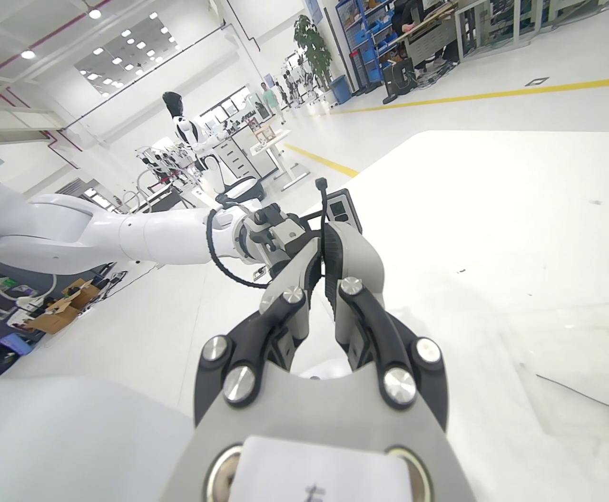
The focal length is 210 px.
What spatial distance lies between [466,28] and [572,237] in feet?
14.797

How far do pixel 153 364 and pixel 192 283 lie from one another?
0.811 meters

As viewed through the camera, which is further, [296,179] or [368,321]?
[296,179]

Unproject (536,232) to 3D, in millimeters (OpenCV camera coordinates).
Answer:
(313, -3, 311)

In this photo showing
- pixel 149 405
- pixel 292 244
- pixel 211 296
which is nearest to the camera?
pixel 292 244

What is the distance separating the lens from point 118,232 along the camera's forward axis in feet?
1.109

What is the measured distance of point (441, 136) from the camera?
0.630 m

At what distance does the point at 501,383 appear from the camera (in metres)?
0.221

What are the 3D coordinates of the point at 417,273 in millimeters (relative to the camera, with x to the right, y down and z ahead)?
(159, 65, 355)

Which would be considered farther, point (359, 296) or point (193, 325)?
point (193, 325)

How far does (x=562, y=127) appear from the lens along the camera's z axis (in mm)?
1370

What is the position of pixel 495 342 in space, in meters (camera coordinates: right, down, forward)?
(0.200, 0.125, 0.246)

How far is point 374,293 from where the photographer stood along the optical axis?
94 millimetres

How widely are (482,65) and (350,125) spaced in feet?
5.922

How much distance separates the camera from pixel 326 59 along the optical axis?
4466 millimetres

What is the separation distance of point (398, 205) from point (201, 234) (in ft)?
1.355

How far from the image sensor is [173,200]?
4079 millimetres

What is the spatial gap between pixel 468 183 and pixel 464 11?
4.108 meters

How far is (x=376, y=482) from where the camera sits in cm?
4.4

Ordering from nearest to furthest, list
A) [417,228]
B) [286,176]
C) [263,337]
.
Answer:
[263,337], [417,228], [286,176]

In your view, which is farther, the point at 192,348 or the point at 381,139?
the point at 381,139

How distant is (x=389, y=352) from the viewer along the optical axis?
0.064m

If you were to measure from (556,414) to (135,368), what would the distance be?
95.78 inches
